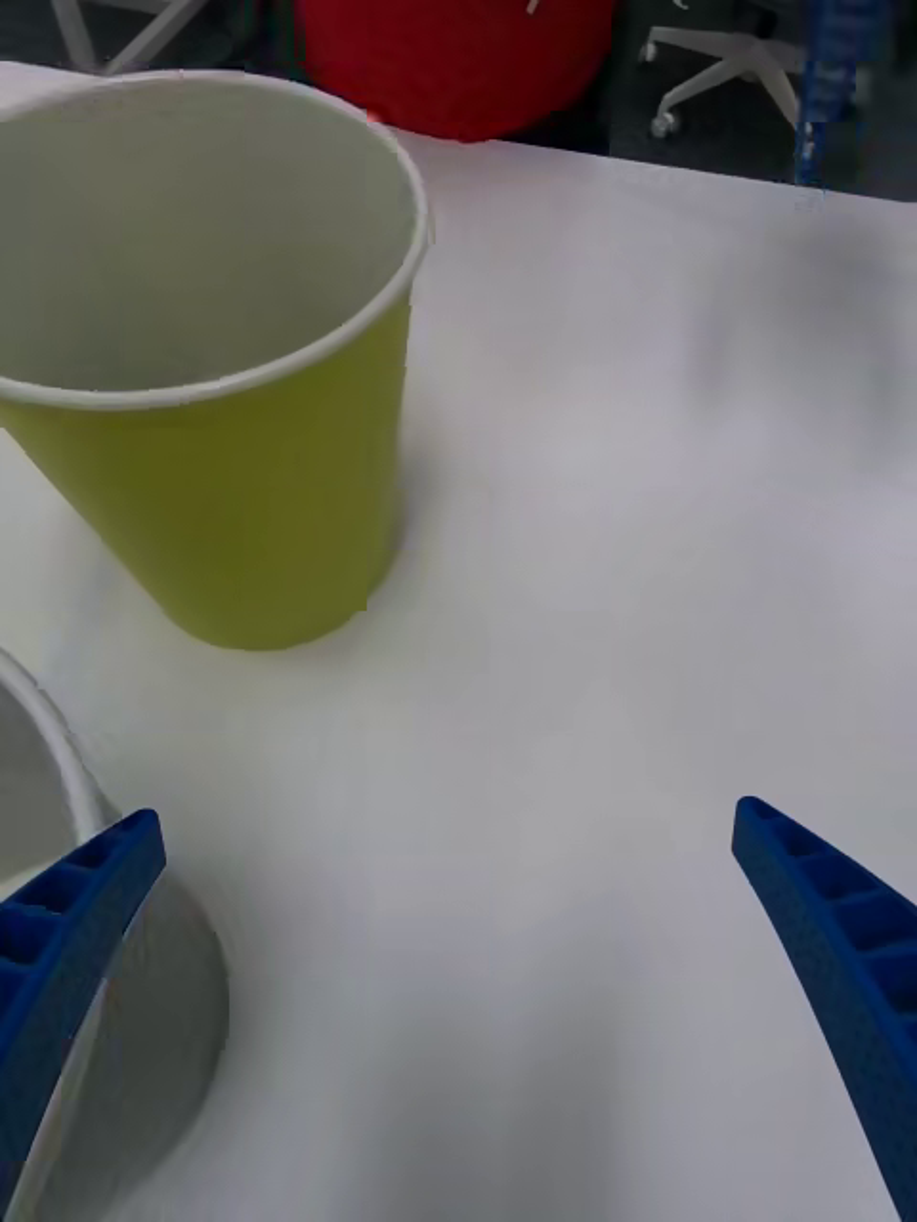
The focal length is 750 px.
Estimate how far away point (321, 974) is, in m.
0.365
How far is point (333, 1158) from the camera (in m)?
0.329
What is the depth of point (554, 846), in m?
0.397
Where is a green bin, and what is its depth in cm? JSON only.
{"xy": [249, 457], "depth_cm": 27.9}
